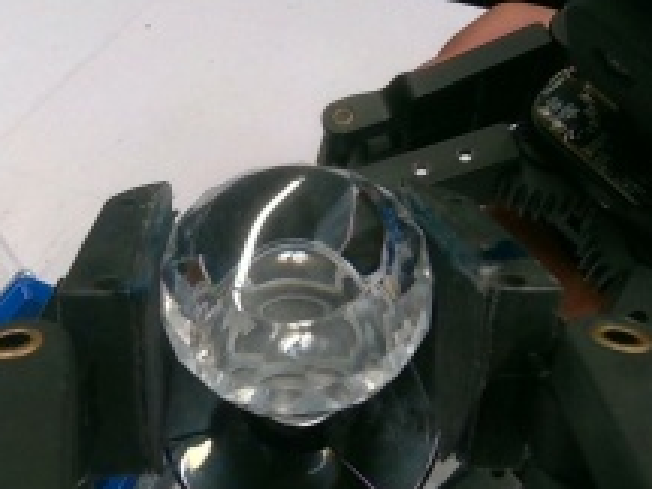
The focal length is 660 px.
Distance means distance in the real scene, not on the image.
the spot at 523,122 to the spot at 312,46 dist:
28.7 centimetres
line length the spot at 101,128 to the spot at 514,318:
30.1 centimetres
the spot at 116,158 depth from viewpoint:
32.3 centimetres
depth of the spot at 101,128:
33.8 centimetres
